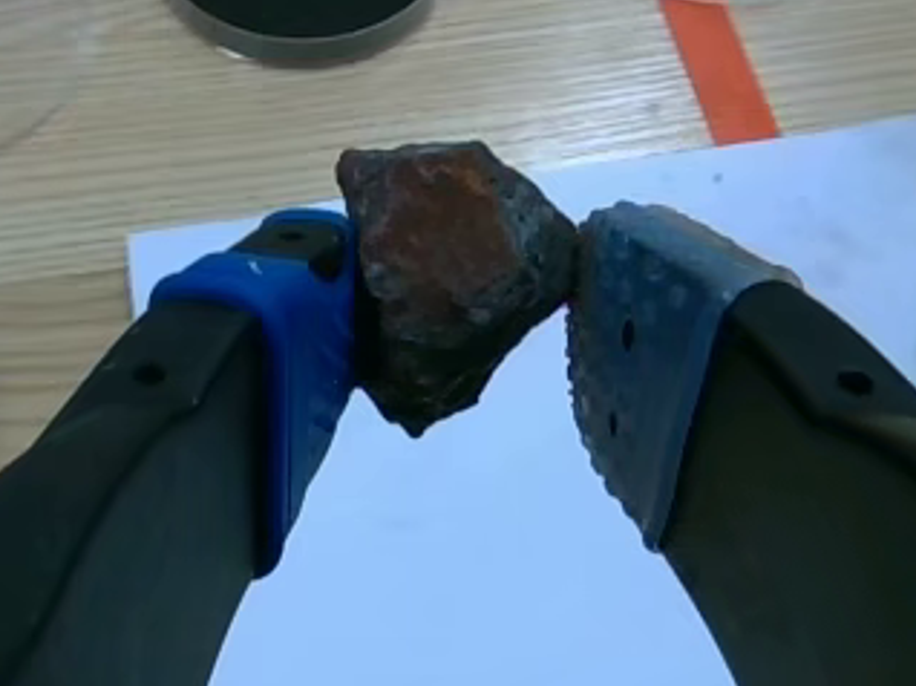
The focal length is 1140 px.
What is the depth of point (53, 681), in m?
0.071
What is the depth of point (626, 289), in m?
0.118
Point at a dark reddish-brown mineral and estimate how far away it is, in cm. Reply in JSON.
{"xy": [465, 249], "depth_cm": 12.1}
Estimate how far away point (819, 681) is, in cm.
9.4
